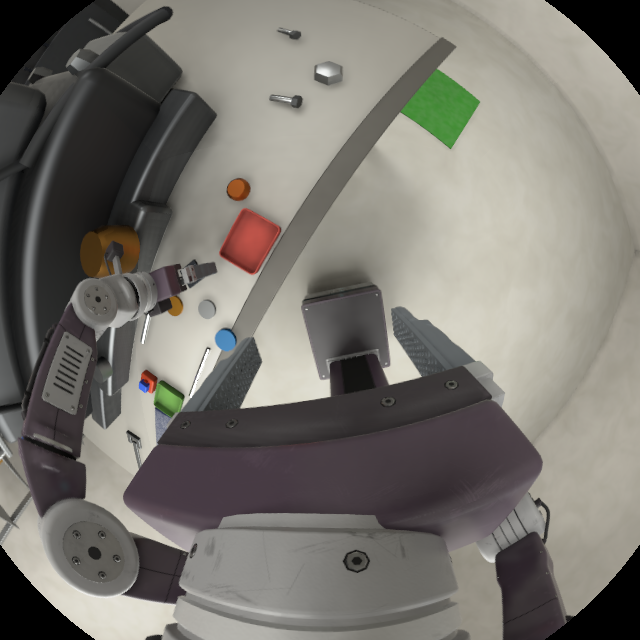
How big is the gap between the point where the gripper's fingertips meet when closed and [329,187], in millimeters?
347

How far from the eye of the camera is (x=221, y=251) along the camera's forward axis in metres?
0.433

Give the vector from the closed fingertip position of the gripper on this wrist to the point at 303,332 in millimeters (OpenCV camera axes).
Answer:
(-103, 62, 1236)

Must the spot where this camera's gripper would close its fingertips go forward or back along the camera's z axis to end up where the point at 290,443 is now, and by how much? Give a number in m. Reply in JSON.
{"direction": "back", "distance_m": 0.128}

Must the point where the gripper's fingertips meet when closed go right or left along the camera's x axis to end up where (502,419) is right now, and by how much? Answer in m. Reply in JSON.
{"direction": "right", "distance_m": 0.042}

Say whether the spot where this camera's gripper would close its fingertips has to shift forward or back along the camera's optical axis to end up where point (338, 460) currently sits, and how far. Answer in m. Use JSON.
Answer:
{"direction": "back", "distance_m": 0.137}

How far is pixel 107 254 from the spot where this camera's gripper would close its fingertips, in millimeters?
343

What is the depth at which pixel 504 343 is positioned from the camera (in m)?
1.427

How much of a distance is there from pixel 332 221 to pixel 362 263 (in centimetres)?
28.8

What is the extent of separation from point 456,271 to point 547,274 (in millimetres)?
977

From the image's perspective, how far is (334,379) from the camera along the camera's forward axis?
1.024 m

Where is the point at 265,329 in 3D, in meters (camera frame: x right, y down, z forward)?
(-0.334, 0.058, 1.420)

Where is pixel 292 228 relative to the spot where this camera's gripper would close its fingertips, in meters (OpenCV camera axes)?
(-0.056, -0.191, 0.247)

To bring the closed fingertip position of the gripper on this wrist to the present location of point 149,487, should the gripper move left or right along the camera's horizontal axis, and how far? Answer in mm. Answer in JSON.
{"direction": "left", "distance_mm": 51}

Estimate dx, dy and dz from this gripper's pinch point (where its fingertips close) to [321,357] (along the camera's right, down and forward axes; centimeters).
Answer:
(0.5, 18.0, 101.7)

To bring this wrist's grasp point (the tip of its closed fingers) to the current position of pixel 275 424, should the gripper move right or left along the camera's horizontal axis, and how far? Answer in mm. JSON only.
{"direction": "left", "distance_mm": 17}

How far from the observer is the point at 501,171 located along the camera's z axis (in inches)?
40.54

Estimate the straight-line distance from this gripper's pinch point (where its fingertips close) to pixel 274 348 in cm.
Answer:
131.7

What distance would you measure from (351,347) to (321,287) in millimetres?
388

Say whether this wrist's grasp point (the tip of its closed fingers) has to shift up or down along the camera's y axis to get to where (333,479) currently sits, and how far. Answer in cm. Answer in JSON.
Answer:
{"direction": "down", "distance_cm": 2.1}
